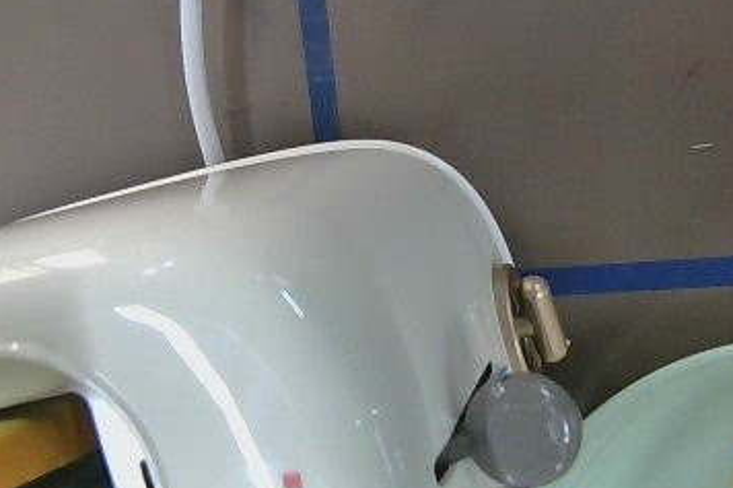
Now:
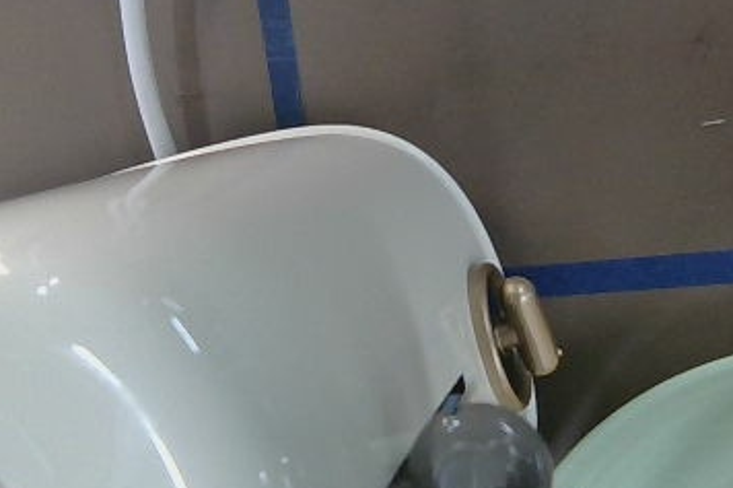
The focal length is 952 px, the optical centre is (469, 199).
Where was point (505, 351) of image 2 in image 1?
[522, 340]
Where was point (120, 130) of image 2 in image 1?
[169, 140]
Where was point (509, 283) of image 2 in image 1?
[527, 281]
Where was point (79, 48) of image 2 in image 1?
[135, 64]
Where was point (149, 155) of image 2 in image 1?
[200, 162]
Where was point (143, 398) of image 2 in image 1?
[266, 360]
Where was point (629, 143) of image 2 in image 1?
[628, 161]
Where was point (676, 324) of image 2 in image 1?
[666, 321]
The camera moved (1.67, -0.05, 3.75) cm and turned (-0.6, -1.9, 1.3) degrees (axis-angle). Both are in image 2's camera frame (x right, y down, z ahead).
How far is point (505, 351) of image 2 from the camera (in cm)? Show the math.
Same point in image 1: (522, 340)
Lens distortion: small
With the camera's turn undone = (522, 340) rotated by (0.6, 1.9, -1.3) degrees = (557, 329)
Disparity in x = 557 - 505 = 52 px
Pixels from centre = 557 - 469 = 88 px
Depth = (focal length * move right - pixels from centre * move ahead) / disparity = (952 * 1.67 - 88 * 3.75) / 52 = (1589.84 - 330) / 52 = 1259.84 / 52 = 24.2 cm
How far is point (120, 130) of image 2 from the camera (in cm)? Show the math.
Same point in image 1: (169, 140)
Lens distortion: small
With the camera's turn undone = (169, 140) rotated by (0.6, 1.9, -1.3) degrees = (202, 137)
Disparity in x = 202 - 120 = 82 px
Pixels from centre = 202 - 469 = -267 px
Depth = (focal length * move right - pixels from centre * move ahead) / disparity = (952 * 1.67 - (-267) * 3.75) / 82 = (1589.84 - (-1001.25)) / 82 = 2591.09 / 82 = 31.6 cm
